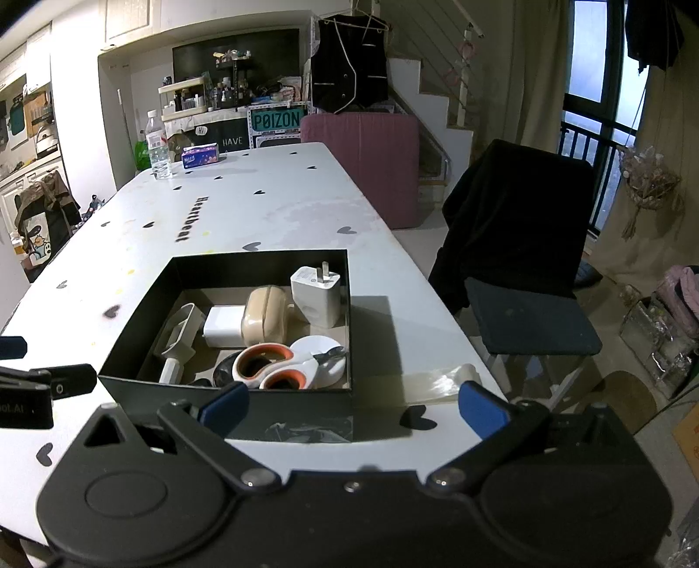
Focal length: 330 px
Of point [583, 365] and point [309, 138], the one in front from the camera's view is point [583, 365].
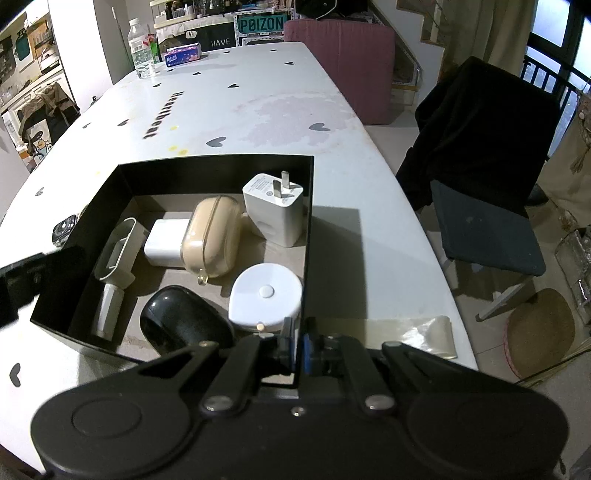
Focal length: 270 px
Of point [265, 167] and point [236, 319], the one in front from the camera's view is point [236, 319].
